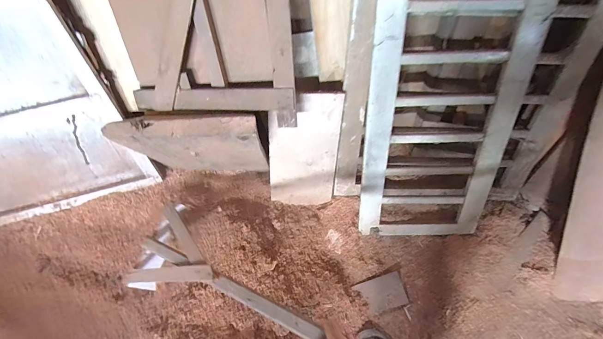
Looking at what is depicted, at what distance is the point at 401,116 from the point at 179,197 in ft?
2.695

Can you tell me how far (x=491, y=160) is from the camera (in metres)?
0.884

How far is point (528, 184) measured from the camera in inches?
40.51

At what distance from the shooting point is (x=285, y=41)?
2.249 ft

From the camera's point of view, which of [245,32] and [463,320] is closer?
[245,32]

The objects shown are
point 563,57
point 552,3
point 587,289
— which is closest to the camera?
point 552,3

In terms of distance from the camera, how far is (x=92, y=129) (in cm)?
89.0

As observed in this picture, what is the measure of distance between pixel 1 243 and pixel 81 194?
13.12 inches

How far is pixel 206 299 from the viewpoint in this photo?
2.876 feet

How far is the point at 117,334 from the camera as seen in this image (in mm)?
964

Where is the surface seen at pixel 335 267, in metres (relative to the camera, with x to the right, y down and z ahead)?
(0.117, 0.337, 1.036)

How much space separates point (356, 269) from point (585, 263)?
725 mm

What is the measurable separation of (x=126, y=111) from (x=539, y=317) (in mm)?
1437

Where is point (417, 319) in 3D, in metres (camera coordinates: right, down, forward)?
(0.378, 0.489, 0.976)

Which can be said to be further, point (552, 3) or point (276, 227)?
point (276, 227)

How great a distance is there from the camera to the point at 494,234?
40.62 inches

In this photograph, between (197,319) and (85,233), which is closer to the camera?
(197,319)

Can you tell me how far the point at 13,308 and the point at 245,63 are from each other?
1120mm

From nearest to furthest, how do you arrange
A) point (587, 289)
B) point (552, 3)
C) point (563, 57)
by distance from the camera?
point (552, 3)
point (563, 57)
point (587, 289)

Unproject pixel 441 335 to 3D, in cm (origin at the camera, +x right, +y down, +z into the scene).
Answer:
(45.0, 53.2, 96.3)

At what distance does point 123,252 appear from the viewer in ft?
3.437

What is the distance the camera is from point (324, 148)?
942mm

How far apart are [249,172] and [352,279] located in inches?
20.52
